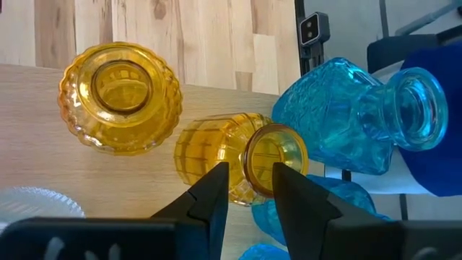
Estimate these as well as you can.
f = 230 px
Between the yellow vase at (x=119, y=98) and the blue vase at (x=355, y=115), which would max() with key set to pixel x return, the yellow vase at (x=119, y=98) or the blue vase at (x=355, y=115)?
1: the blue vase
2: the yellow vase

1

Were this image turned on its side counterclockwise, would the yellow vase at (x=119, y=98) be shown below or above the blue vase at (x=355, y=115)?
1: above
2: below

2

